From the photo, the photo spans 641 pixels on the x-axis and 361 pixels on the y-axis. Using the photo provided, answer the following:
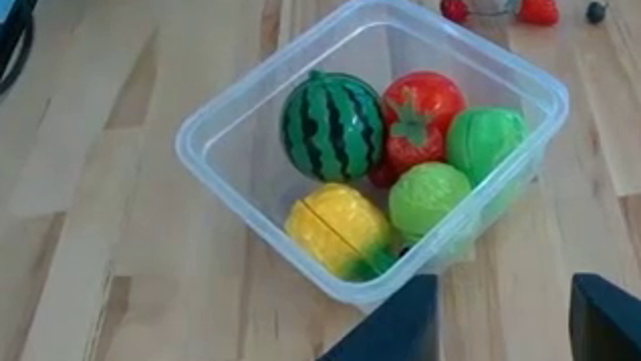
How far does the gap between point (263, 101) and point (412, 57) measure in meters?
0.102

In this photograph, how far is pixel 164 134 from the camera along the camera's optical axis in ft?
1.680

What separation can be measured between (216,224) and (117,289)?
0.224 feet

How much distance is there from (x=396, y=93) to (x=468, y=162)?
0.063m

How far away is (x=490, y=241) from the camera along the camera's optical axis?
379 millimetres

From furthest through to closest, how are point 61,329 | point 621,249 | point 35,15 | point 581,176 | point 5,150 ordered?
1. point 35,15
2. point 5,150
3. point 61,329
4. point 581,176
5. point 621,249

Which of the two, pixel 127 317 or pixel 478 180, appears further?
pixel 127 317

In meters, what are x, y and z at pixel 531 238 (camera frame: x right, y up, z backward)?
(0.122, -0.034, -0.372)

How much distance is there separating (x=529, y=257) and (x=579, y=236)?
0.032 m

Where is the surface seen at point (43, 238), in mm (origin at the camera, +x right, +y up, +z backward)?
(-176, -38, -476)

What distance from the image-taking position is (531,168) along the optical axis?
360 millimetres

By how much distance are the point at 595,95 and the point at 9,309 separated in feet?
1.295

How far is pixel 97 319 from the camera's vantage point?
1.384 feet

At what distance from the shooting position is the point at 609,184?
1.247ft

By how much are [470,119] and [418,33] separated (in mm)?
90

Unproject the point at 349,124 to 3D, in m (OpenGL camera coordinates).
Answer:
(0.018, 0.032, -0.378)

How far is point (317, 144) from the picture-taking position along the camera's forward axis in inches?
14.96

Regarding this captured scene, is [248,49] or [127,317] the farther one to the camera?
[248,49]

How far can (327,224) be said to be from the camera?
0.369 m

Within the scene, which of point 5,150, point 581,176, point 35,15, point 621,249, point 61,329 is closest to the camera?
point 621,249

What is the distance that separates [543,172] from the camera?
1.307 ft

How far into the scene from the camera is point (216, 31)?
57.8cm

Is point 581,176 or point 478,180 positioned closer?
point 478,180
